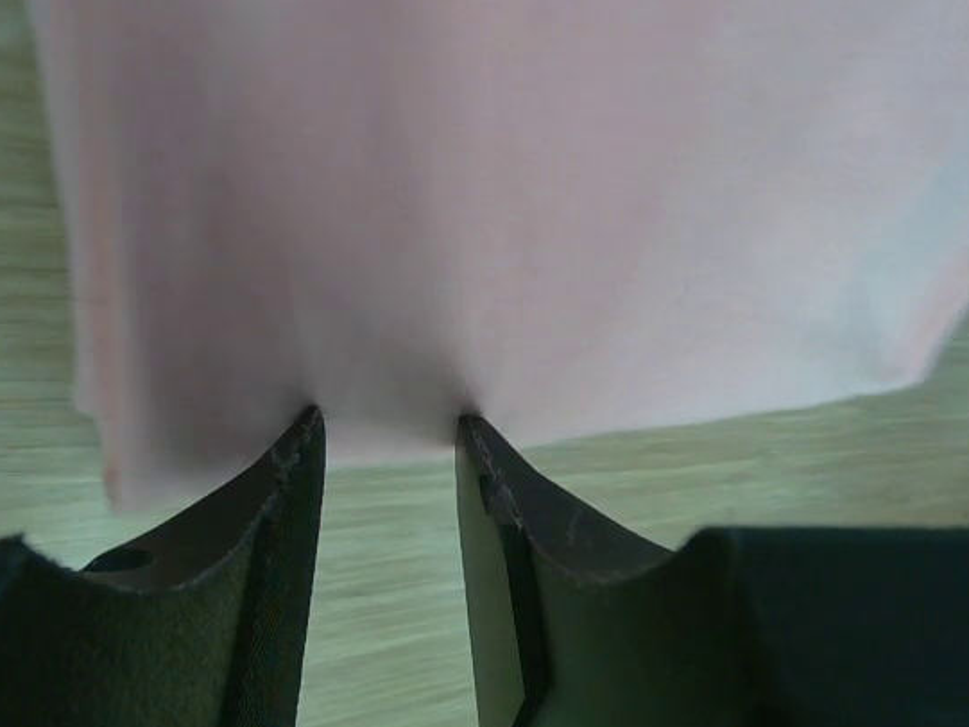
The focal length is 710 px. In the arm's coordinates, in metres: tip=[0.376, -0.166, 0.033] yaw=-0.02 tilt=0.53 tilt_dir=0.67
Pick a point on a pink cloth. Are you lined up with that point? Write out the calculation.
Pink cloth: pixel (565, 172)
Where the gripper would land: (372, 398)
Gap right in the image ≈ 0.042 m
Gap up in the image ≈ 0.048 m
Image right, in the arm's axes = (cos(yaw), sin(yaw)) = (cos(-0.02), sin(-0.02)) = (1.000, -0.020)
Image up, in the arm's axes = (-sin(yaw), cos(yaw)) = (0.020, 1.000)
Move = gap right × image right + gap up × image up = 0.042 × (1.000, -0.020) + 0.048 × (0.020, 1.000) = (0.043, 0.047) m
Target = tip + move = (0.376, -0.166) + (0.043, 0.047) = (0.419, -0.119) m
Distance to move = √(0.043² + 0.047²) = 0.064 m
Lined up (within 0.02 m)? 0.064 ≥ 0.02, so no
